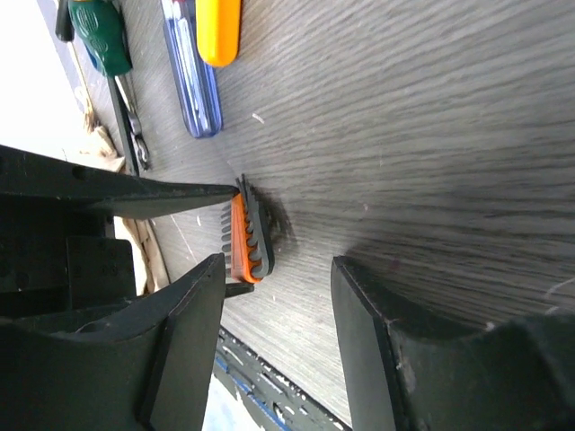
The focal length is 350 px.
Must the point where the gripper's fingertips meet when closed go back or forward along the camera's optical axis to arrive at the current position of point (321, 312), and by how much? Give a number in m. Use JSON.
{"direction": "forward", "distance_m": 0.030}

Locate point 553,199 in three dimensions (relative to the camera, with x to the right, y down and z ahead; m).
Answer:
(0.059, -0.004, 0.076)

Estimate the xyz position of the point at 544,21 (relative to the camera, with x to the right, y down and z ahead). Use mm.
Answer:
(50, -38, 67)

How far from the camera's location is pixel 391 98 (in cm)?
10.1

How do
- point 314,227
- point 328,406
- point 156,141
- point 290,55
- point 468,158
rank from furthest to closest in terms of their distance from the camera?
1. point 156,141
2. point 328,406
3. point 314,227
4. point 290,55
5. point 468,158

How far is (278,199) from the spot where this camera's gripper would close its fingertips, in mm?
38

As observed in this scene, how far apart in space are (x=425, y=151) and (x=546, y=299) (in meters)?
0.048

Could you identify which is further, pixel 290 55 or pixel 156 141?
pixel 156 141

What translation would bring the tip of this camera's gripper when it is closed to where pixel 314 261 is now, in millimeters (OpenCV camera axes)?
(17, 2, 18)

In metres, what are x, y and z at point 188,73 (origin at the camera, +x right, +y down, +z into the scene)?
(-0.047, -0.073, 0.176)

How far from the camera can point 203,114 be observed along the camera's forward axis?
0.185m

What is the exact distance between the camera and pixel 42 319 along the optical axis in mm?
145

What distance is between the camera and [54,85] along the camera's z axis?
2.303 feet

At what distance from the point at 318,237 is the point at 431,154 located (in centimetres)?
7.0

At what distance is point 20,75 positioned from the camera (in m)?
0.673

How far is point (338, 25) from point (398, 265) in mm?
81

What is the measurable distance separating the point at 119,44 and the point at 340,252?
25.4 centimetres

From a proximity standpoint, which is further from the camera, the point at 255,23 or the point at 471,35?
the point at 255,23

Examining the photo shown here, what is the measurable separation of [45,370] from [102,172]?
14.9 cm

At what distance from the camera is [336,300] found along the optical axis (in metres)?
0.128

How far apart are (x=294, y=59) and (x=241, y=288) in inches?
4.59

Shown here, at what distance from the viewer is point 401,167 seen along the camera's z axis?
0.107 meters

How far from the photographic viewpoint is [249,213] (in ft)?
0.624

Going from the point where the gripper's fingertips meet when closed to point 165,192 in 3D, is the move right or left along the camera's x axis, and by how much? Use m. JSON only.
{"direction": "left", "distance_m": 0.059}

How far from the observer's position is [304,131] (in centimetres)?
13.9

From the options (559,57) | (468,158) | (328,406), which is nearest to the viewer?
(559,57)

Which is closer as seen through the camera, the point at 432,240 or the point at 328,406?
the point at 432,240
